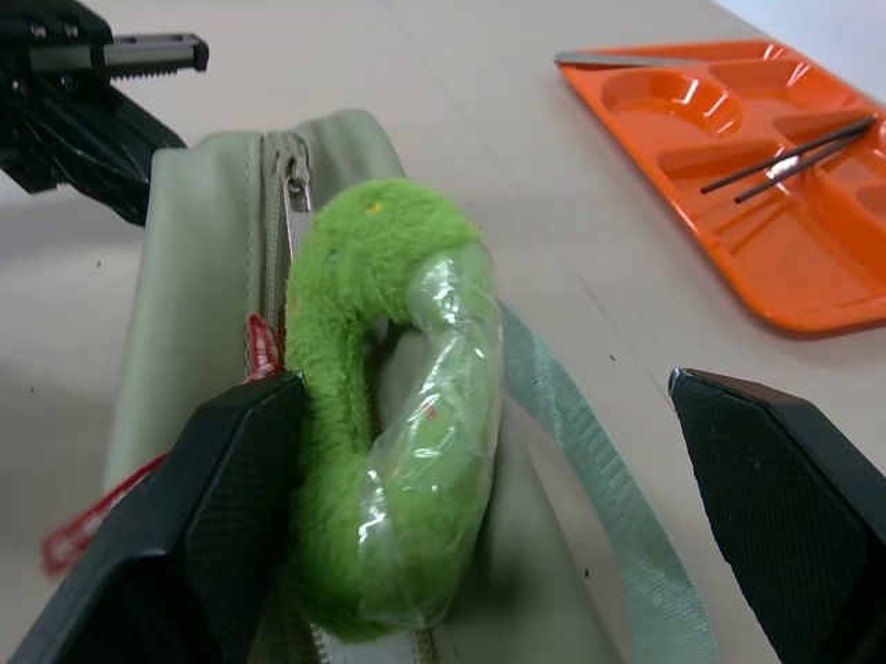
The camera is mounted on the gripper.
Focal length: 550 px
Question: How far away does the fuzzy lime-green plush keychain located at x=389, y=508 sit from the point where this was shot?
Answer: 7.8 centimeters or so.

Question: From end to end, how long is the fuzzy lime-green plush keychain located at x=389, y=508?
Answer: My estimate is 7.6 centimeters.

